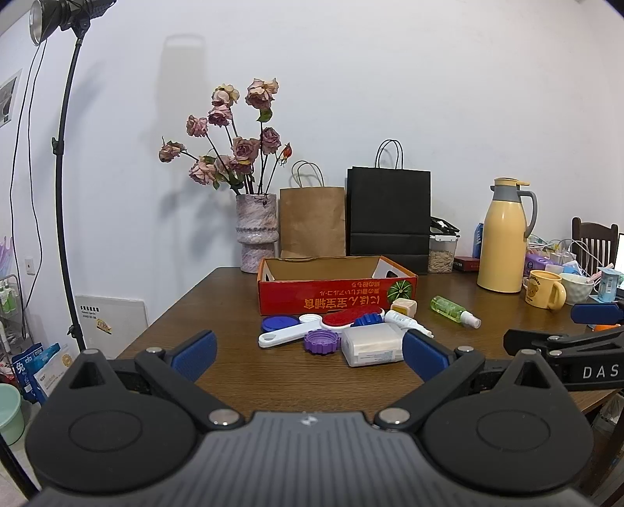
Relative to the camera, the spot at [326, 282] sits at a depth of fifty-six centimetres.
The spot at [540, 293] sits fifty-four centimetres from the camera.
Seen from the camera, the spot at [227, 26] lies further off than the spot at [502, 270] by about fourteen centimetres.
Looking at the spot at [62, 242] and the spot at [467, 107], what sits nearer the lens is the spot at [62, 242].
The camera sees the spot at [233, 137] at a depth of eighty-nine centimetres.
